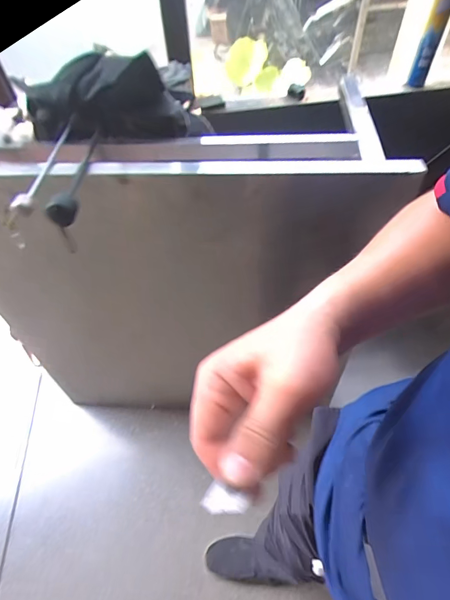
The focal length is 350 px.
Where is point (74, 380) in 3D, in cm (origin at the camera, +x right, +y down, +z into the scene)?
(-52.5, 28.0, 123.7)

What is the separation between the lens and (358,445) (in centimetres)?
36.3

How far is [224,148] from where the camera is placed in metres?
0.772

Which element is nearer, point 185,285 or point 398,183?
point 398,183

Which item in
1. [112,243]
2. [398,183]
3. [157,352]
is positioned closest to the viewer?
[398,183]

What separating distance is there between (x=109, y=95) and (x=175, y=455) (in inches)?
44.93

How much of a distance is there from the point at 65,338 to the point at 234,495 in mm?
975

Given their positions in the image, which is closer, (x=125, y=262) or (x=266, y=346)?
(x=266, y=346)

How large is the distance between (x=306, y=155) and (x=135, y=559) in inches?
49.59

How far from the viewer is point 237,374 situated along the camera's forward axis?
0.230 metres

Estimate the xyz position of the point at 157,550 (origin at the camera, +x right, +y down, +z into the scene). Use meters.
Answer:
(-0.214, 0.795, 1.124)

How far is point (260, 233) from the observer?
0.653 metres

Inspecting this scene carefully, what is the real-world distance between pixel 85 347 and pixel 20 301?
0.225 m

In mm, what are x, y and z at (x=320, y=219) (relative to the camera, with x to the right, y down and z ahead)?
(171, -144, 630)

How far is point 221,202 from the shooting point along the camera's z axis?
633mm

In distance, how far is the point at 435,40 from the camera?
1.146 meters

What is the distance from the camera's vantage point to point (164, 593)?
3.463 ft

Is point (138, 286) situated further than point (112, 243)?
Yes

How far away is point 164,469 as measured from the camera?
127.1 cm

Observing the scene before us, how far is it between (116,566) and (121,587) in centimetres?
5.7

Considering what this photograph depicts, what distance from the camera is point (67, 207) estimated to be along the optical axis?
21.15 inches

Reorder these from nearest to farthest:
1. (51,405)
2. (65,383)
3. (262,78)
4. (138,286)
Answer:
(138,286), (65,383), (51,405), (262,78)
